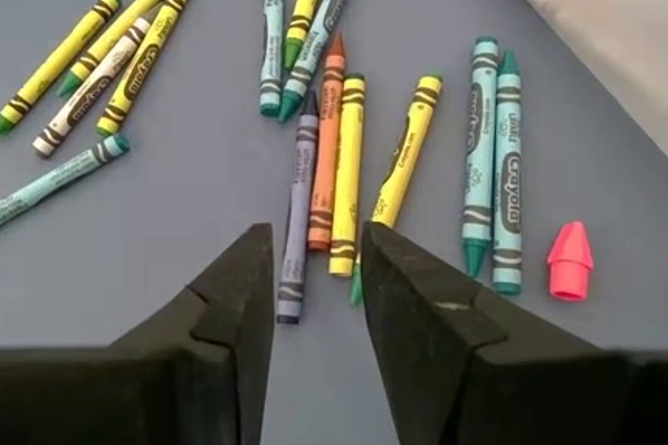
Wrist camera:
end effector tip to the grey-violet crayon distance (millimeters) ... 77
